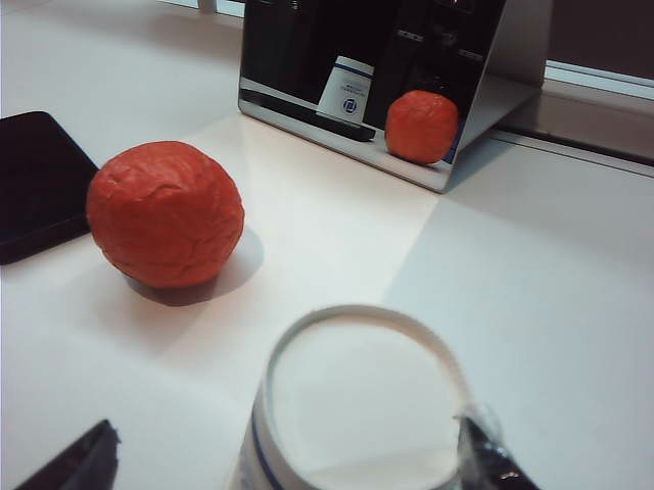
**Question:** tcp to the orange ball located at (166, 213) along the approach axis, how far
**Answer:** Around 0.121m to go.

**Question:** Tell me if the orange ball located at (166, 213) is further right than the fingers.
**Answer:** No.

